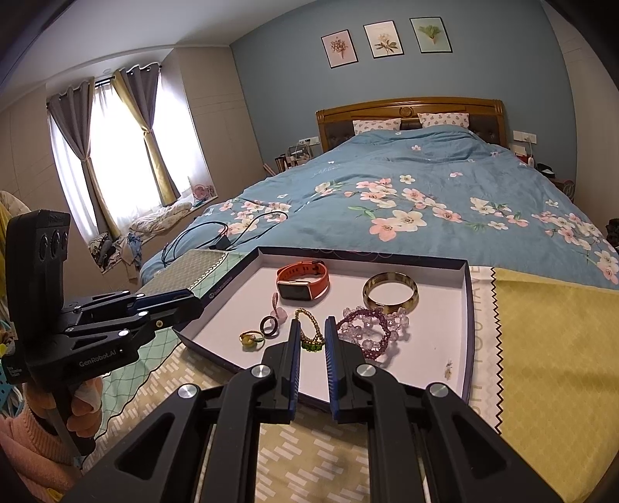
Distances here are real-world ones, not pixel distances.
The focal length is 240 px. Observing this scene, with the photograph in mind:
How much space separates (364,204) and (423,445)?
23.21 inches

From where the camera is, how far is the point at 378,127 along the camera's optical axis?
66.37 inches

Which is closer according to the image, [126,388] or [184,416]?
[184,416]

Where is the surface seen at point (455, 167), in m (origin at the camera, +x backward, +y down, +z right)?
(-0.914, -0.482, 0.694)

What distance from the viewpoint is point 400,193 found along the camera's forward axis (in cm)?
68.3

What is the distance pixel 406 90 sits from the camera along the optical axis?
153.9cm

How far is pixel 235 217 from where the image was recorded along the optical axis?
963 millimetres

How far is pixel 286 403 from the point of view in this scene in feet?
0.212

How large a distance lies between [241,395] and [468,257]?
17.39 inches

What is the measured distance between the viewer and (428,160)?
1065mm

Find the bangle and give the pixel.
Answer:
(391, 307)

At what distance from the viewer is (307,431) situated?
0.151 metres

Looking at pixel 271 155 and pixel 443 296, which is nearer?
pixel 443 296

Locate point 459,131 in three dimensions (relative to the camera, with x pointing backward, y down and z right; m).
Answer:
(-1.267, -0.997, 1.085)

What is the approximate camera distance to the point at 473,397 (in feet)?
0.434

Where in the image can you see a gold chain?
[310,318]

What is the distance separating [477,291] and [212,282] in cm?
37.7

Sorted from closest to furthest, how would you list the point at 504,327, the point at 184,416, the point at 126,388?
1. the point at 184,416
2. the point at 504,327
3. the point at 126,388

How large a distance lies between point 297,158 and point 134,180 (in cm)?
178.5
